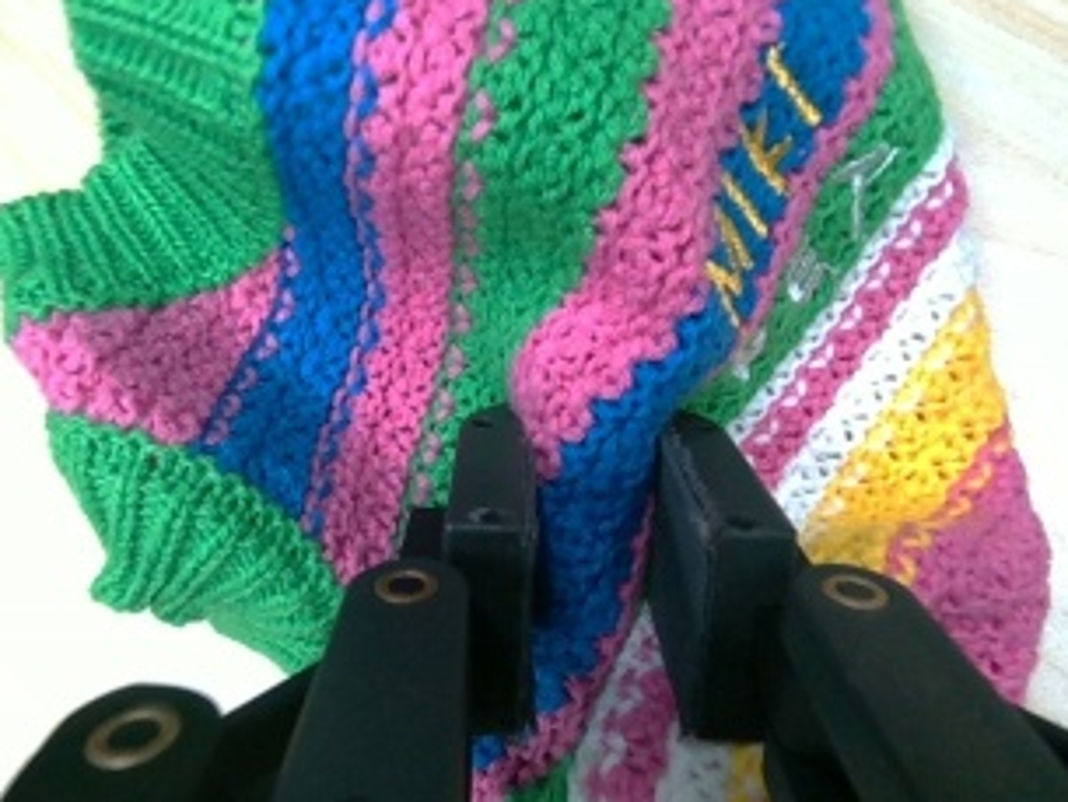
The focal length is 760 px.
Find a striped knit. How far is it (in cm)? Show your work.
Position in the image: (586, 204)
Edge pixels: (54, 408), (1003, 408)
Span in pixels = 1003 − 54 = 949 px
True span ≈ 11.2 cm
Depth = focal length × true span ÷ span in pixels = 760 × 11.2 ÷ 949 = 9.0 cm
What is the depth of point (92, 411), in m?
0.084
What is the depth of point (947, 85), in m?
0.120
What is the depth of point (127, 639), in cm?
14.2
